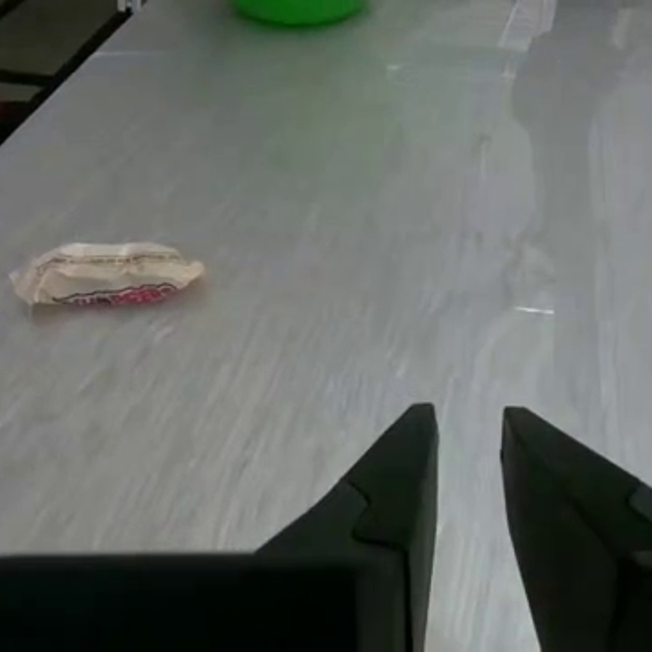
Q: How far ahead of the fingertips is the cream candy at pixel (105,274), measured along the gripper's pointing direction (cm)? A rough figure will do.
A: 15 centimetres
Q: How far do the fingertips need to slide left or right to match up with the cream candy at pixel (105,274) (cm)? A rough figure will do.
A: 15 centimetres left
